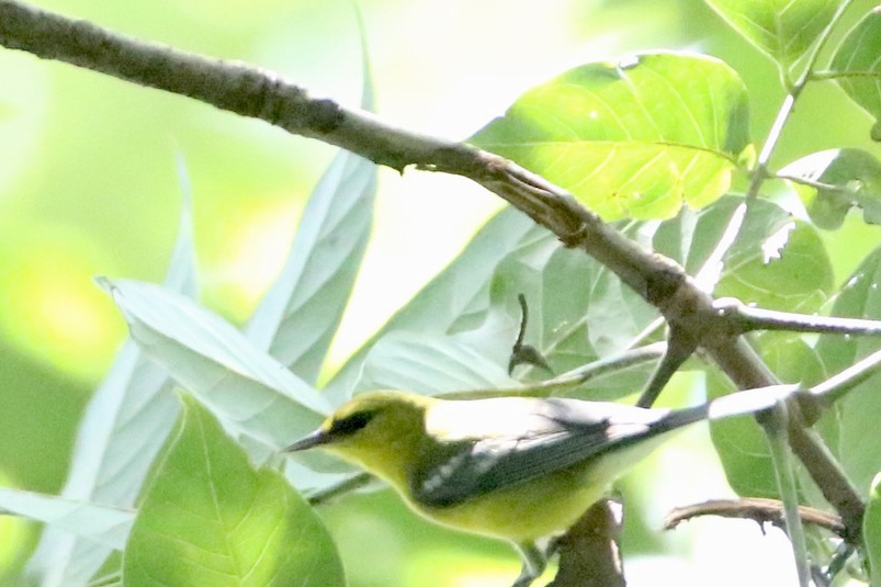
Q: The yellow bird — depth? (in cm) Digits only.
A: 40.8
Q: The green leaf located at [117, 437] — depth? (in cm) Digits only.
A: 38.2
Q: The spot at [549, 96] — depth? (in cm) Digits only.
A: 31.8
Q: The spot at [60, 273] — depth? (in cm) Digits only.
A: 56.3
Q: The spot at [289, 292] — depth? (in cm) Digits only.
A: 37.7
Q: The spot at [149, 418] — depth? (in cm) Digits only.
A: 38.2
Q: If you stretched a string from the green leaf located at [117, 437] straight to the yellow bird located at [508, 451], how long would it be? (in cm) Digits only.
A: 8.9
